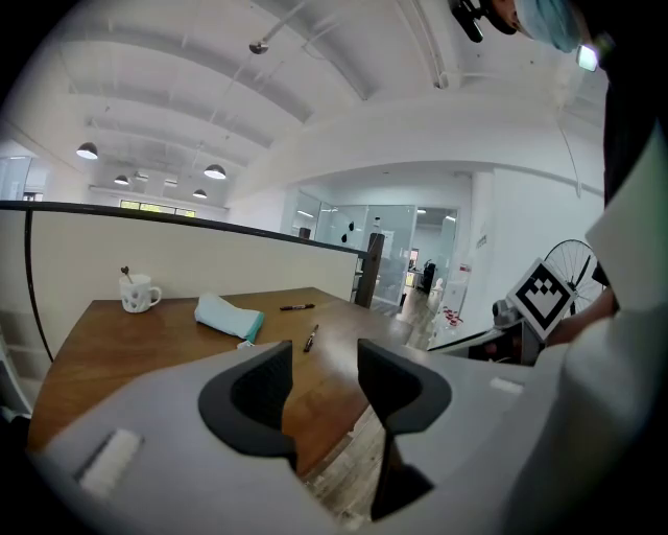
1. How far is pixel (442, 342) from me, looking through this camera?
1.38m
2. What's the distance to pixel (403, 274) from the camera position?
3.46m
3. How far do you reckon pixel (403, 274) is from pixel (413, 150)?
2.61m
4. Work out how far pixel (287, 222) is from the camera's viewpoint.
3.58m
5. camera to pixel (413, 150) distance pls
1.51m
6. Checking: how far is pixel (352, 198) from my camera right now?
4.10m
